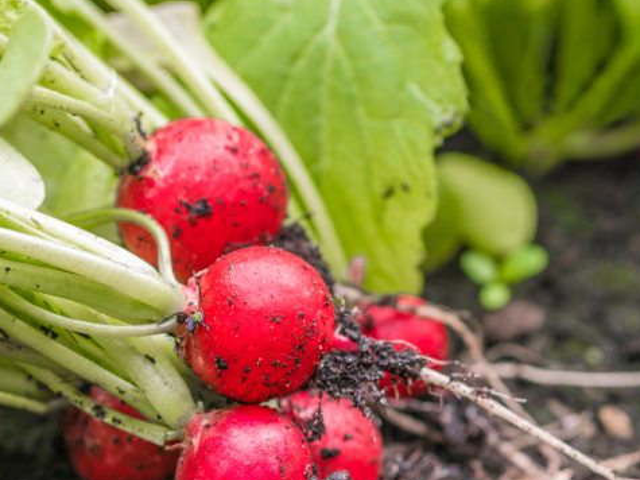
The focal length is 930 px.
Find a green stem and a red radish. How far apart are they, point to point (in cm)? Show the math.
Green stem: pixel (68, 260), depth: about 14.4 cm
Red radish: pixel (204, 193), depth: about 16.4 cm
Offset across the image: about 2.1 cm
Depth offset = 16.4 - 14.4 = 2.0 cm
Distance = sqrt(offset across the image^2 + depth offset^2) = sqrt(2.1^2 + 2.0^2) = 2.9 cm
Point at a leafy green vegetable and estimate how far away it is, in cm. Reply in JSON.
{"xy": [359, 85], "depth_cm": 19.1}
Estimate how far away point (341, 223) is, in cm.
19.7
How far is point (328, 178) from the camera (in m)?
0.195
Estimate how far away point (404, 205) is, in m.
0.189
